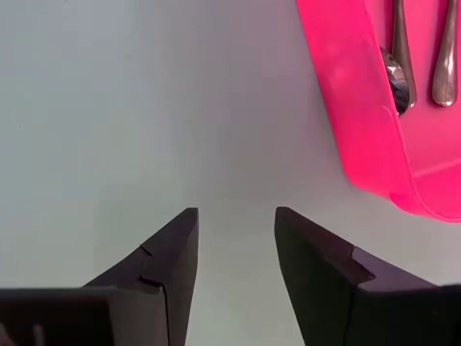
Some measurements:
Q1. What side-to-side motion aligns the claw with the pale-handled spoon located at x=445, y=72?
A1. Should be 13.7 centimetres right.

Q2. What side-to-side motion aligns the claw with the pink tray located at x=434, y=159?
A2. Should be 13.3 centimetres right.

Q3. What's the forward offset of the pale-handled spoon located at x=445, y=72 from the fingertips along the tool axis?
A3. 11.5 centimetres forward.

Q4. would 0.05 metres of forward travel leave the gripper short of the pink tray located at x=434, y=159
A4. yes

